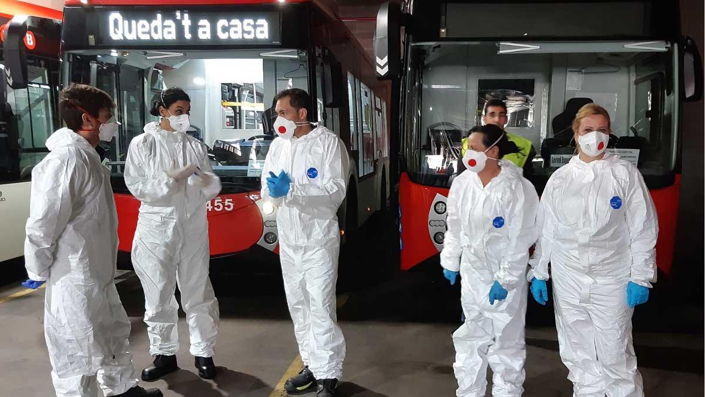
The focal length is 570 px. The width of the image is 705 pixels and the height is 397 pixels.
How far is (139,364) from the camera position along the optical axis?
14.0ft

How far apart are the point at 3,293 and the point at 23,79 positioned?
8.62ft

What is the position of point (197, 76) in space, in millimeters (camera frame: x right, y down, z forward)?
(-1436, -1128, 5324)

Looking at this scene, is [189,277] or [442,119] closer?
[189,277]

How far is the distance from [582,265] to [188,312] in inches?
101

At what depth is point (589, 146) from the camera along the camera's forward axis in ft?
10.1

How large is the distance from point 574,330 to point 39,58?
6.21 metres

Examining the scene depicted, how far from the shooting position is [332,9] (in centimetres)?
611

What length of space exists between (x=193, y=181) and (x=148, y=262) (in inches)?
24.4

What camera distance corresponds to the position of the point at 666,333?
485 centimetres

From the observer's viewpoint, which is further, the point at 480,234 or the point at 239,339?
the point at 239,339

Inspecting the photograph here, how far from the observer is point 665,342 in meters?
4.66

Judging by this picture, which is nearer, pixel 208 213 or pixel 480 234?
pixel 480 234

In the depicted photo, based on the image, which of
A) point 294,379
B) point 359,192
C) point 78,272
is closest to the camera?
point 78,272

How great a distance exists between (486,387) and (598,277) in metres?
1.24

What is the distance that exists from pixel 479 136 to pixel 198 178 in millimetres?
1882

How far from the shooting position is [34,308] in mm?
5656

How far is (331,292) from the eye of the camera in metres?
3.54

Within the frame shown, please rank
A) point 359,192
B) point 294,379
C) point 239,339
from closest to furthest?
1. point 294,379
2. point 239,339
3. point 359,192

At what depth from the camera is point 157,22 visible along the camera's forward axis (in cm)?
492

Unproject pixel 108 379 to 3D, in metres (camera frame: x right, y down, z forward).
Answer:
(-1.43, 1.06, 3.38)

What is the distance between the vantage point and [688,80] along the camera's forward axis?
4.50 metres

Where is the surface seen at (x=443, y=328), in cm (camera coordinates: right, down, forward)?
(80, 113, 502)
